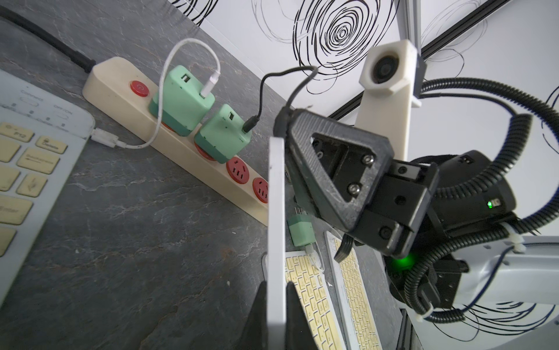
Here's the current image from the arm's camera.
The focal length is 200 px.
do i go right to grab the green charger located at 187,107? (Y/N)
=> N.
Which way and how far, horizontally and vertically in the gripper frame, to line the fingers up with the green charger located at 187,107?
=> Left: 3.2 in, then up: 2.4 in.
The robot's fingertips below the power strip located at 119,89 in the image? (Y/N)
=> Y.
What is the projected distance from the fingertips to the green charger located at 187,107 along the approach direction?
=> 4.7 in.
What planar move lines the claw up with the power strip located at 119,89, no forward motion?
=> Left: 5.5 in, then up: 2.9 in.
